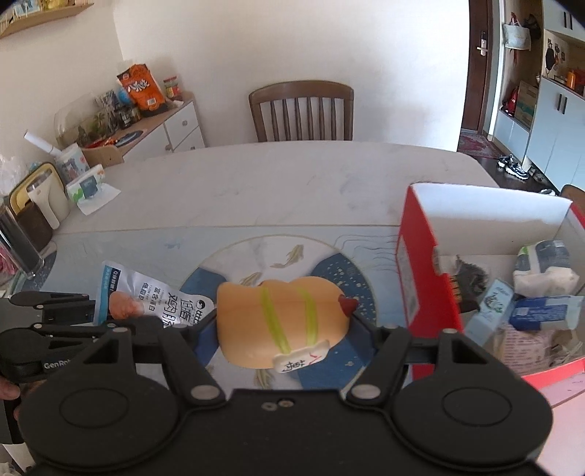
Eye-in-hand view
Point x=501, y=211 and the wooden chair at x=302, y=112 are 104.9 cm apart.
The camera is separated from the wooden chair at x=302, y=112 by 111.4 cm.
For the table at x=278, y=183 versus point x=417, y=140, closer to the camera is the table at x=278, y=183.
